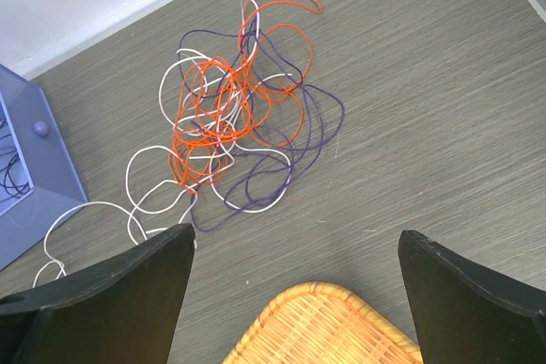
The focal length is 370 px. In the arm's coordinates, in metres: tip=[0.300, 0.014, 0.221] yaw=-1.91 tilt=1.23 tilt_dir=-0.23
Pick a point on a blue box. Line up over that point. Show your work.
Blue box: at (54, 191)
Spot straight below the gripper: (365, 287)
Gap right in the picture ≈ -0.330 m
Gap up in the picture ≈ 0.105 m
Picture right, in the arm's axes = (cos(yaw), sin(yaw)) = (cos(-1.91), sin(-1.91)) = (-0.333, -0.943)
Picture up, in the arm's axes = (-sin(yaw), cos(yaw)) = (0.943, -0.333)
Move = gap right × picture right + gap up × picture up = -0.330 × (-0.333, -0.943) + 0.105 × (0.943, -0.333) = (0.209, 0.276) m
Goal = tip + move = (0.300, 0.014) + (0.209, 0.276) = (0.509, 0.290) m
Distance to move = √(0.209² + 0.276²) = 0.346 m
Lined up to begin with (within 0.02 m)? 0.346 ≥ 0.02, so no
